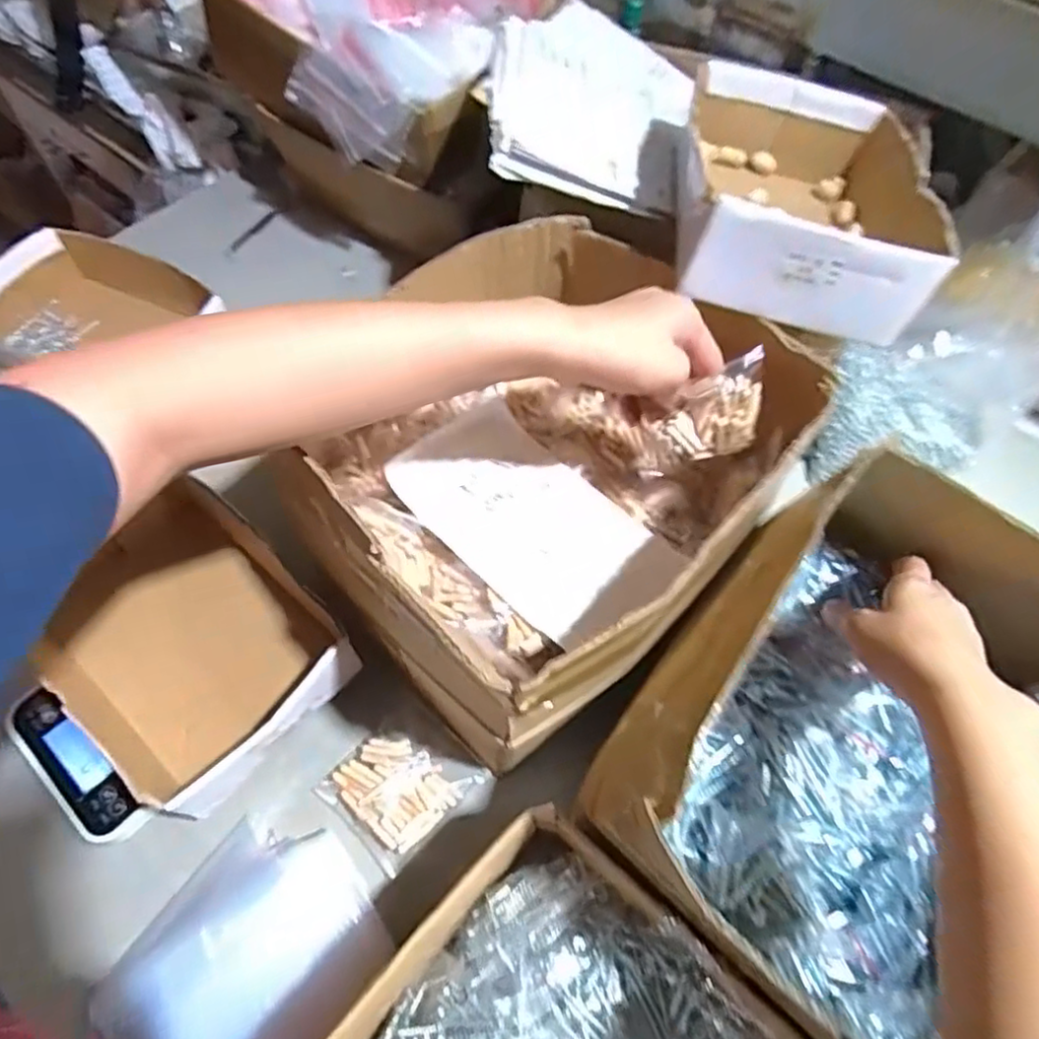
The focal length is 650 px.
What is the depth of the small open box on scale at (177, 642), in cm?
50.4
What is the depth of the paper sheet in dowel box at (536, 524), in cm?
50.6
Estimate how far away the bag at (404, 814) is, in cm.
51.5
